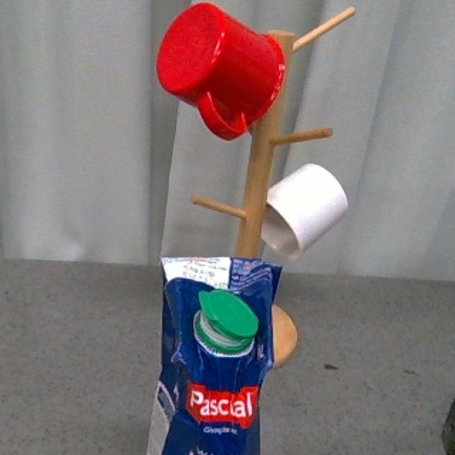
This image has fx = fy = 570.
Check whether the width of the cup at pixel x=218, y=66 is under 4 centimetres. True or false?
false
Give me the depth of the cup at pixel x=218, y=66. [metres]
0.385
